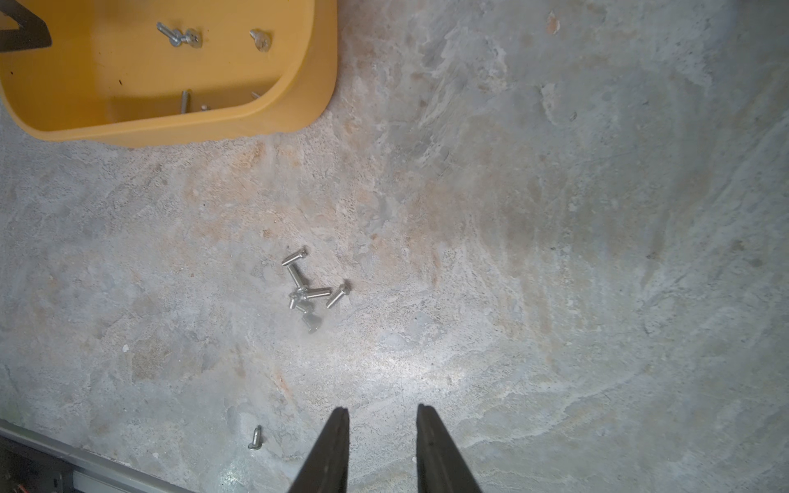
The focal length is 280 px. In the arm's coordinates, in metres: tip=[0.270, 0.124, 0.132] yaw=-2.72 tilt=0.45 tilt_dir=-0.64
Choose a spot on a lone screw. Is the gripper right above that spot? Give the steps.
Lone screw: pixel (256, 439)
Going straight down, the gripper lands at: (421, 318)
Offset right in the image ~ -0.155 m
Offset up in the image ~ -0.120 m
Image right, in the arm's axes = (cos(yaw), sin(yaw)) = (cos(-2.72), sin(-2.72)) = (-0.912, -0.409)
Image up, in the arm's axes = (-sin(yaw), cos(yaw)) = (0.409, -0.912)
Move = offset right * image right + offset up * image up = -0.155 * (-0.912, -0.409) + (-0.120) * (0.409, -0.912) = (0.092, 0.173) m
New position = tip + move = (0.270, 0.124) + (0.092, 0.173) = (0.362, 0.297) m
Distance to move = sqrt(0.092**2 + 0.173**2) = 0.196 m
Lined up (within 0.02 m)? 0.196 >= 0.02, so no
